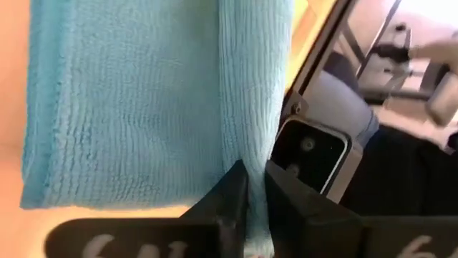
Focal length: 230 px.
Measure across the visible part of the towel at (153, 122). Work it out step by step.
Real size ≈ 10.0 cm
Opposite edges: (26, 115), (277, 129)
Size in the image = √((277 - 26)² + (129 - 115)²) = 251 px
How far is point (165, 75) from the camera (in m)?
0.11
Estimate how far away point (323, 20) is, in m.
0.16
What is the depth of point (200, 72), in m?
0.12
